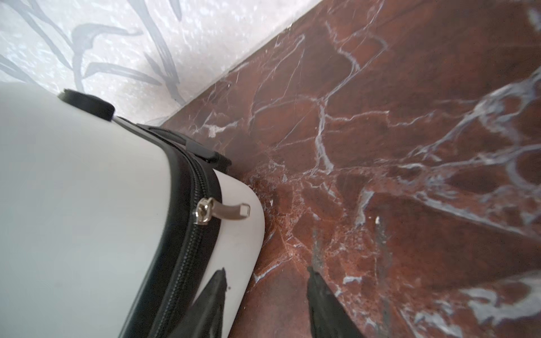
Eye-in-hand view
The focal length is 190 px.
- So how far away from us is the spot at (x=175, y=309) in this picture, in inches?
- About 4.7 in.
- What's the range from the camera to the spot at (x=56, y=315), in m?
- About 0.091 m.
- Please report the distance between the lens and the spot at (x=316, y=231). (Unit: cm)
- About 17.8 cm.
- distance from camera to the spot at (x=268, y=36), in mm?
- About 329 mm.
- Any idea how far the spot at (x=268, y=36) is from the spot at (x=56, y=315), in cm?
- About 38.5 cm.
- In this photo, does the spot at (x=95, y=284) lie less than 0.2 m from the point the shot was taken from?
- Yes.
